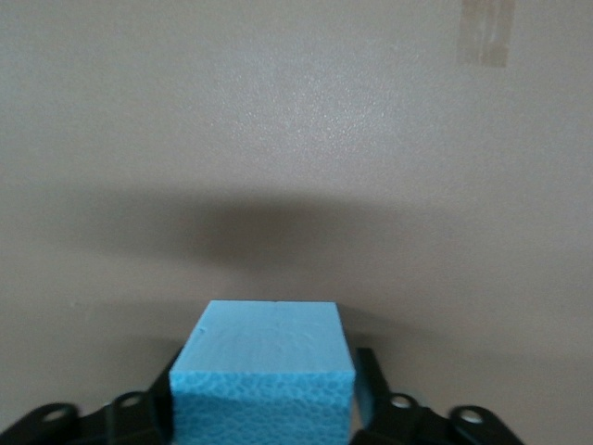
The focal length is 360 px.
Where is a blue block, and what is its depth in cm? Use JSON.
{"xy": [262, 373], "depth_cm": 10.9}
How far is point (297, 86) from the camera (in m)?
0.146
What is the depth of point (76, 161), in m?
0.150
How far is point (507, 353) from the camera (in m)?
0.171
